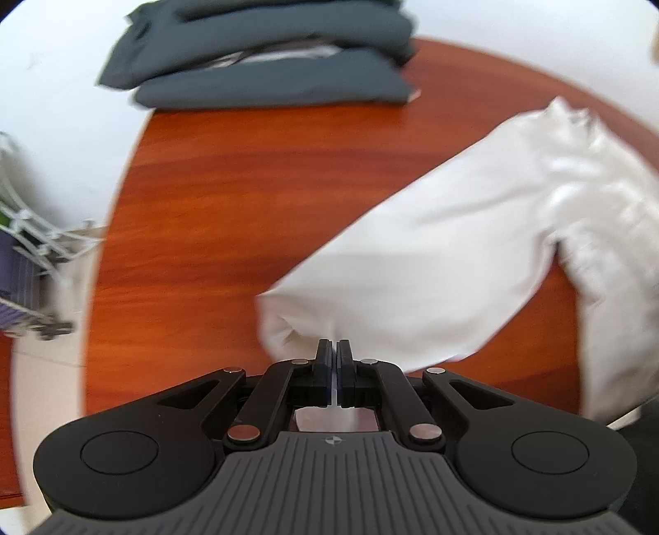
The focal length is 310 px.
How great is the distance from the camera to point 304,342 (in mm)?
248

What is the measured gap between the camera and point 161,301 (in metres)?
0.26

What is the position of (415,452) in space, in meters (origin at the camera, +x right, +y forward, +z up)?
(0.016, 0.053, -0.037)

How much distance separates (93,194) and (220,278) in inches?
40.37

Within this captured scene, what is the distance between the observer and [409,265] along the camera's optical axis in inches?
11.12

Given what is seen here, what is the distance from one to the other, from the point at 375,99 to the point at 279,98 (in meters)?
0.12

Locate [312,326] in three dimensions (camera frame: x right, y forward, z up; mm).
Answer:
(-22, 253, -47)

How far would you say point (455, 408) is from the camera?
69 mm

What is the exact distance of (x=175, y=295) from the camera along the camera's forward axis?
0.26m

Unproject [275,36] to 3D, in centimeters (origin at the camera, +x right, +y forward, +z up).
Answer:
(-7.9, 30.3, 29.6)

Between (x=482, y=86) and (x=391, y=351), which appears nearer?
(x=391, y=351)

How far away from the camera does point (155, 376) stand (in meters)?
0.23

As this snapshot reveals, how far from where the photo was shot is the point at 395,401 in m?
0.07

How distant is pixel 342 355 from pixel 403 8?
634 mm

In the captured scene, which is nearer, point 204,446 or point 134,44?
point 204,446

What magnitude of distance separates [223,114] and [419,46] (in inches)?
15.52

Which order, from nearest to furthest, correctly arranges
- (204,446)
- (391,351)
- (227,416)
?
(204,446)
(227,416)
(391,351)

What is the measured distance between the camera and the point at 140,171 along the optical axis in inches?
12.38

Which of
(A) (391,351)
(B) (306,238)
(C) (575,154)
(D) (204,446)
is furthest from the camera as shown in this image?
(C) (575,154)

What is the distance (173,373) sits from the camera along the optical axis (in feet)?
0.78

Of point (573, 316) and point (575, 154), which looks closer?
point (573, 316)

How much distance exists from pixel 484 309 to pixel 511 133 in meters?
0.27

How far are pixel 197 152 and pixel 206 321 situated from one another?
208 mm
